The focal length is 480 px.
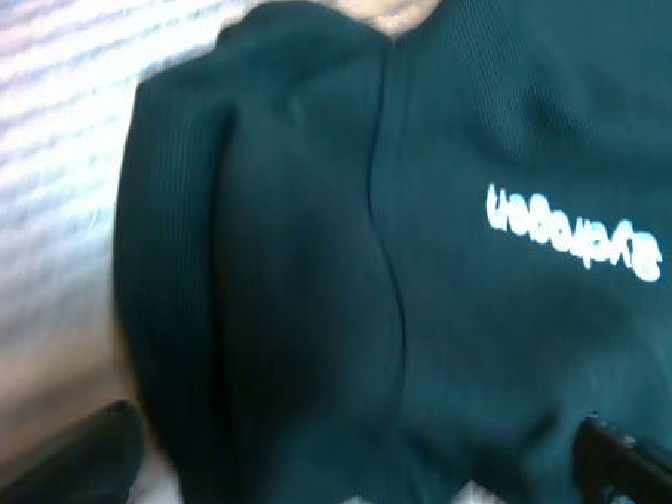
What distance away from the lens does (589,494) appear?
0.280 feet

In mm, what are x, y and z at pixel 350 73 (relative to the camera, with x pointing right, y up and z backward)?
(4, 51, -139)

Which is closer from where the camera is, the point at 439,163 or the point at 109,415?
the point at 109,415

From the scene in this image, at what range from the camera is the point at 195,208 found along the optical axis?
12.2 centimetres

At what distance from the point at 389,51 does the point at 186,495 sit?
0.433 ft

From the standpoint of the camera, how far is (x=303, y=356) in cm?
11.9

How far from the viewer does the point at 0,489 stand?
6.2 cm

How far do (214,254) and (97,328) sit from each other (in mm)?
33

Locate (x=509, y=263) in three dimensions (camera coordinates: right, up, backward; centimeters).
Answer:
(5.2, -0.3, -14.3)

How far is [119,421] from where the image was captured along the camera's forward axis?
0.287 ft

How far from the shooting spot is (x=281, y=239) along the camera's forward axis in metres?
0.123

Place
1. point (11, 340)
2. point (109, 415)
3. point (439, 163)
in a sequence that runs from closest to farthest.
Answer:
point (109, 415)
point (11, 340)
point (439, 163)

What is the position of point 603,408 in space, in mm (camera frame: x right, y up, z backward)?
(80, -47, -138)

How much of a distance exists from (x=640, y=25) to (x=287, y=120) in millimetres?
135

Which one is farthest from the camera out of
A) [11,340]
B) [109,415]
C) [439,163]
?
[439,163]

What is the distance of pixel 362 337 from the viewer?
0.124m

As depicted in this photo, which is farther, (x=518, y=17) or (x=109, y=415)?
(x=518, y=17)

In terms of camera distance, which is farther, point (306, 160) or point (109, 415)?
point (306, 160)

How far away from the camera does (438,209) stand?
0.456ft

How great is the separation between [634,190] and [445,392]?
0.310ft

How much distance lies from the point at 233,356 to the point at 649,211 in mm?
141

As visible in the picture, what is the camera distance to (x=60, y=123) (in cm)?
12.2
